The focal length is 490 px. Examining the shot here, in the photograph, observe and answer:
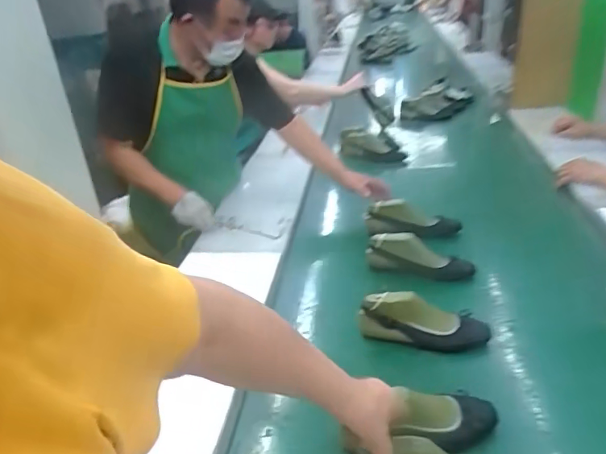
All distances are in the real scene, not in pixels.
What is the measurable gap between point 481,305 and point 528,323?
10.2cm

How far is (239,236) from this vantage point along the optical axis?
4.529ft

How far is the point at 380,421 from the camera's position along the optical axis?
618 millimetres

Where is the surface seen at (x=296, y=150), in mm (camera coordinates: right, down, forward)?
(-22, -260, 1642)

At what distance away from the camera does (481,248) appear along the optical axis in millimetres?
1291

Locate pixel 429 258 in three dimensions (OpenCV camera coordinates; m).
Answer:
(0.309, 0.078, 1.181)

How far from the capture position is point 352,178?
1.516 m

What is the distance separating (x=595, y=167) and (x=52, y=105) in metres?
1.442

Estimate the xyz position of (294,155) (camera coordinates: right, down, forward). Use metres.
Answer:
(-0.028, -0.247, 1.679)

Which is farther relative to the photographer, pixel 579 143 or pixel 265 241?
pixel 579 143

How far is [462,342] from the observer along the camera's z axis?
3.138 ft

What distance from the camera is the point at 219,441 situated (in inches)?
29.03

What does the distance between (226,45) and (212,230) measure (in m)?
0.495

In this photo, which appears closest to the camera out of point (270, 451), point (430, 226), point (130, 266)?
point (130, 266)

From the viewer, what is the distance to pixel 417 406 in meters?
0.773

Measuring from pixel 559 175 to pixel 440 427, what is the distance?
43.50 inches

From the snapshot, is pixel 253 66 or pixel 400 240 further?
pixel 253 66

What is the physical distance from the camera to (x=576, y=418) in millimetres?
823

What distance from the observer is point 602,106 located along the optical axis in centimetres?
217.7

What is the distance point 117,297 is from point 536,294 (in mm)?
1079

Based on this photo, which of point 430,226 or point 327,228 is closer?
point 430,226

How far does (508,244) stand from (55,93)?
110.6 centimetres

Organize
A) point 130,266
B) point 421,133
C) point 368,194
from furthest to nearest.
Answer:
point 421,133
point 368,194
point 130,266
